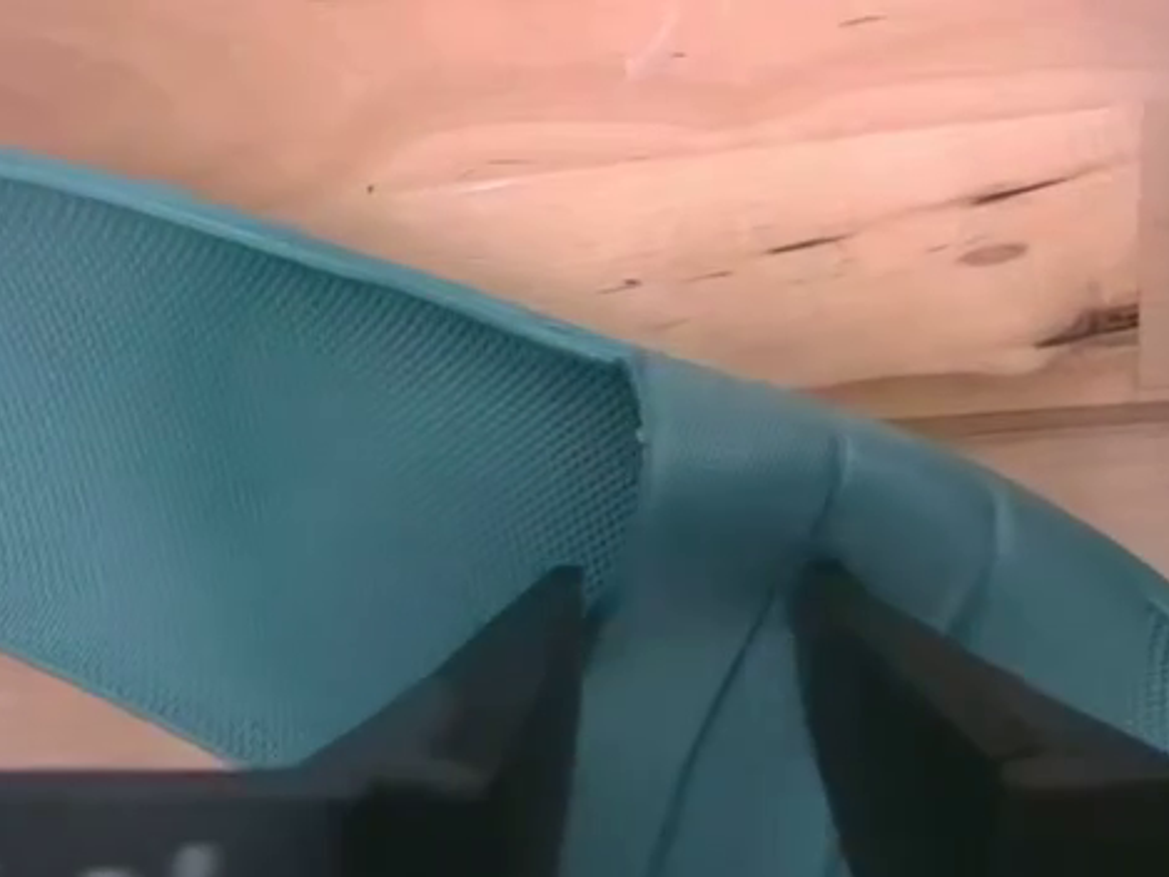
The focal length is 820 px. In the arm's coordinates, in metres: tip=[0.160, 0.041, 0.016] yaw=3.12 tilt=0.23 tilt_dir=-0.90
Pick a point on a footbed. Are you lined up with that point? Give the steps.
Footbed: at (701, 561)
Where the gripper would land: (702, 585)
Offset right in the image: about 0.000 m
Offset up in the image: about 0.003 m
Image right, in the arm's axes = (cos(yaw), sin(yaw)) = (cos(3.12), sin(3.12)) = (-1.000, 0.022)
Image up, in the arm's axes = (-sin(yaw), cos(yaw)) = (-0.022, -1.000)
Move = offset right * image right + offset up * image up = 0.000 * (-1.000, 0.022) + 0.003 * (-0.022, -1.000) = (0.000, -0.003) m
Goal = tip + move = (0.160, 0.041) + (0.000, -0.003) = (0.160, 0.038) m
Distance to move = sqrt(0.000^2 + (-0.003)^2) = 0.003 m
Lined up (within 0.02 m)? 0.003 < 0.02, so yes
